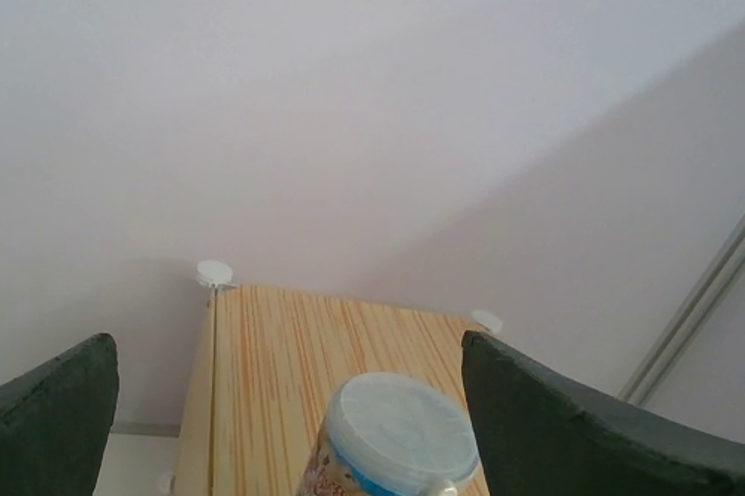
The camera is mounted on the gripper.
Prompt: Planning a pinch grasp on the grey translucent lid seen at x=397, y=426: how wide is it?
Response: 6.1 centimetres

